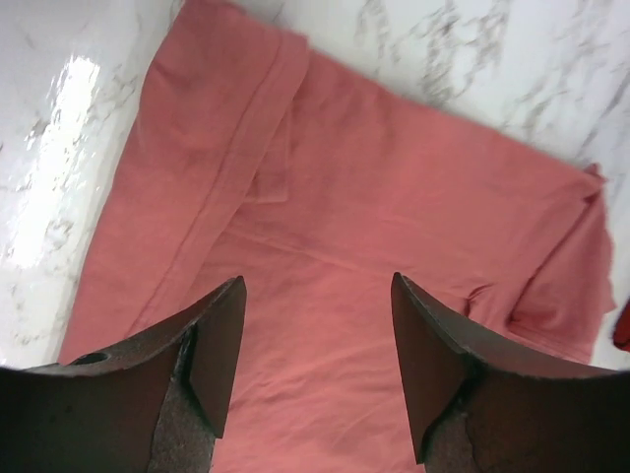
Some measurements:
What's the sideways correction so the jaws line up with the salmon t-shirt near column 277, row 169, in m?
left by 0.025 metres
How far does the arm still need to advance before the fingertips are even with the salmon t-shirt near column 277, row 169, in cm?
10.7 centimetres
